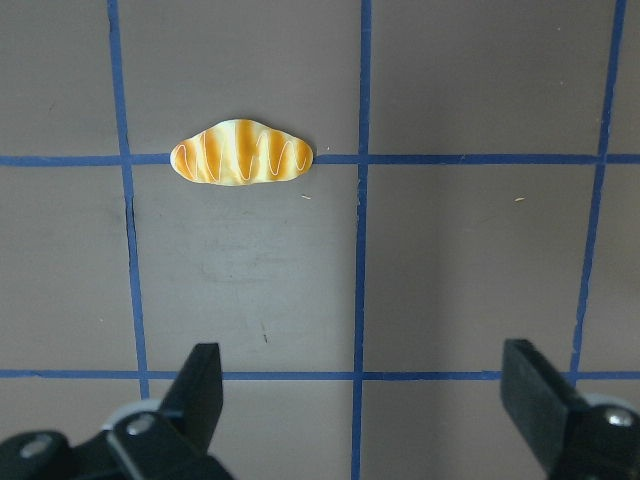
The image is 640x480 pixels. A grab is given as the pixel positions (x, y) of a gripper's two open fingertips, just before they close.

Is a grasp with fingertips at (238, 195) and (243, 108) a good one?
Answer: Yes

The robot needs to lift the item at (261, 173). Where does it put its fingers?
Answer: [[241, 109], [247, 194]]

